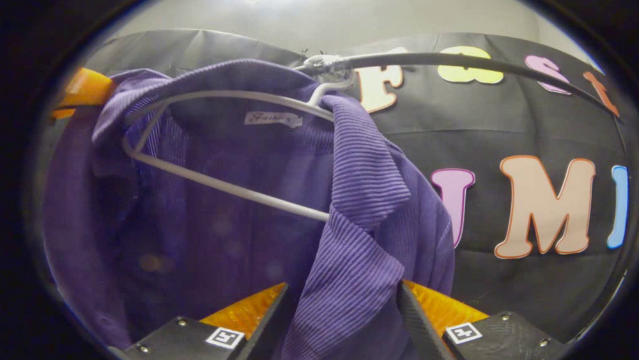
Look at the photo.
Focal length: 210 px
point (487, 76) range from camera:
415 mm
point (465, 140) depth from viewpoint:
443 mm
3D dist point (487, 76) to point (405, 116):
359 mm
